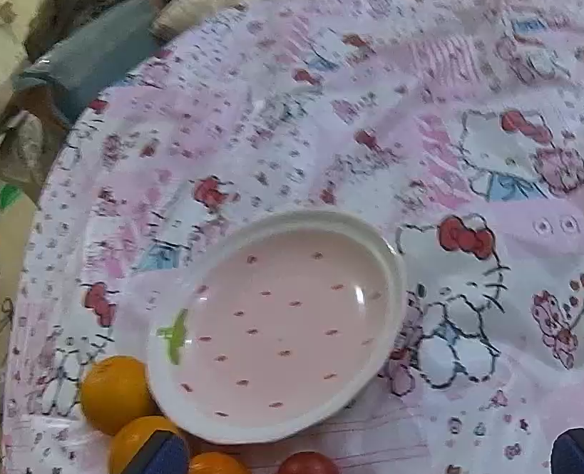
<question>how far apart the spot at (162, 463) and the spot at (83, 203)
[inches] Digits only.</question>
<answer>20.0</answer>
<question>At what distance from the camera does the spot at (162, 463) appear, in inches? Digits only.</question>
<answer>3.7</answer>
<question>Which object, the spot at (426, 327) or the spot at (433, 433), has more distance to the camera?</question>
<answer>spot at (426, 327)</answer>
<question>Does the spot at (502, 150) or the spot at (386, 104) sit farther from the camera?</question>
<answer>spot at (386, 104)</answer>
